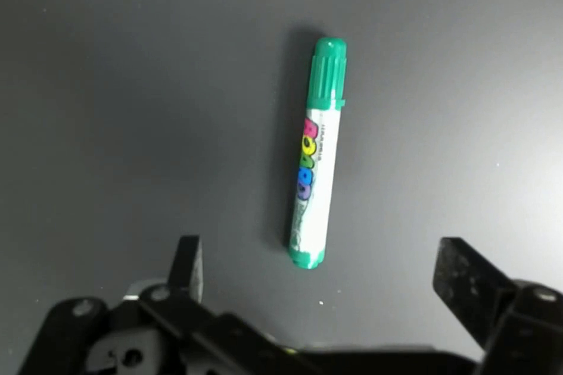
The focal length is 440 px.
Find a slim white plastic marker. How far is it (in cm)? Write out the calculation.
Location: (317, 158)
Edge pixels: (304, 268), (333, 38)
Apparent size = √((333 - 304)² + (268 - 38)²) = 232 px
Actual size ≈ 12.0 cm
Depth = focal length × actual size / apparent size = 440 × 12.0 / 232 = 22.8 cm
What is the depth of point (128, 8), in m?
0.22
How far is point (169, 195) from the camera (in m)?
0.25
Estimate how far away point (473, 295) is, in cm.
13.6
